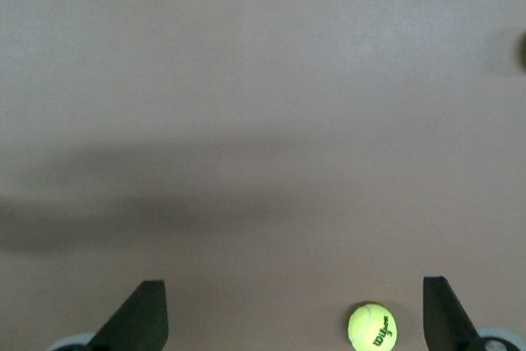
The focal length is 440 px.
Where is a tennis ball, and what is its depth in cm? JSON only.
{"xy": [371, 330], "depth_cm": 58.3}
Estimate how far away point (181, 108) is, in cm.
60.1
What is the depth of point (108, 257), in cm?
62.8
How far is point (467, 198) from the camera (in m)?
0.615
